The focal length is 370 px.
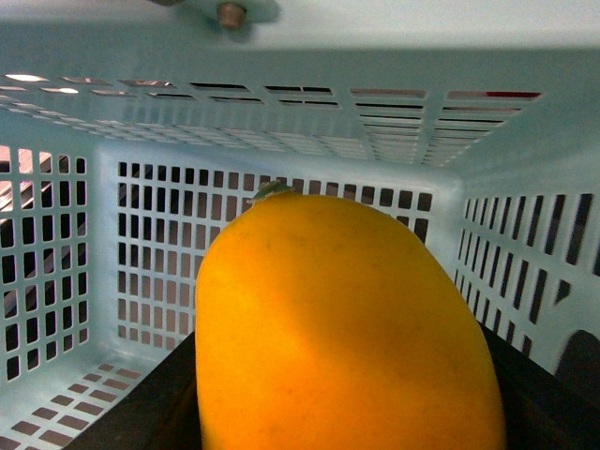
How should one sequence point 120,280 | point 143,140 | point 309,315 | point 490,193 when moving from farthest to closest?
point 120,280, point 143,140, point 490,193, point 309,315

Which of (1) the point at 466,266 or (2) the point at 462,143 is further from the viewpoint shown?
(1) the point at 466,266

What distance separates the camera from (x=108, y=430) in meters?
0.062

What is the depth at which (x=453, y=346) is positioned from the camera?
6.5cm

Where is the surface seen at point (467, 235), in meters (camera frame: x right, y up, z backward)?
(0.111, -0.004, -0.247)

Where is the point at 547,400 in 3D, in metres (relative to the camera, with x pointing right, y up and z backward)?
(0.045, -0.032, -0.068)

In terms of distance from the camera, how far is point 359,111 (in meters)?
0.133

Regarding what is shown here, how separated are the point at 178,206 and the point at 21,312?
139 mm

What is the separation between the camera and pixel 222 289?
0.068m

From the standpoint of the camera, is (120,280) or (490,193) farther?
(120,280)

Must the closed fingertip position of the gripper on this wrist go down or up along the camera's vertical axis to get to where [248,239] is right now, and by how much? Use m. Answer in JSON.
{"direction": "up", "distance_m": 0.021}

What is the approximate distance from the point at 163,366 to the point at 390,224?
0.179ft

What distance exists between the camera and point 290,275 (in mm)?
65

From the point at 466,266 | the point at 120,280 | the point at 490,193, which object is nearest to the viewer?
the point at 490,193

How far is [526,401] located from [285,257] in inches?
2.16

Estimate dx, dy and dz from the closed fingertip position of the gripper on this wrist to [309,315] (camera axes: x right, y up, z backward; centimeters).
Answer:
(-0.6, 0.8, 3.8)

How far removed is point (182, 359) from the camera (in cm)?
7.7

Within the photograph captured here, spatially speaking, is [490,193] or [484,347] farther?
[490,193]

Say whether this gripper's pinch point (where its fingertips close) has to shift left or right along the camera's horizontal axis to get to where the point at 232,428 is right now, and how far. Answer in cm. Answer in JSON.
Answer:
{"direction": "left", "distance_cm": 1.9}

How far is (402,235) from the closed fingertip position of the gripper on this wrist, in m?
0.036

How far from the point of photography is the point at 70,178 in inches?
11.69

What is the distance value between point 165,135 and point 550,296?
249 mm

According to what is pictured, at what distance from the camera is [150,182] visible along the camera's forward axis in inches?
12.58

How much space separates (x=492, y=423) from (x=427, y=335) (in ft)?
0.062

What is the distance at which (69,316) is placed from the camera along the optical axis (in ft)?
1.058

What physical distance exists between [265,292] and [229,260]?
0.010 metres

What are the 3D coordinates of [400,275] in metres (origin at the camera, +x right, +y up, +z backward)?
(0.018, -0.008, -0.067)
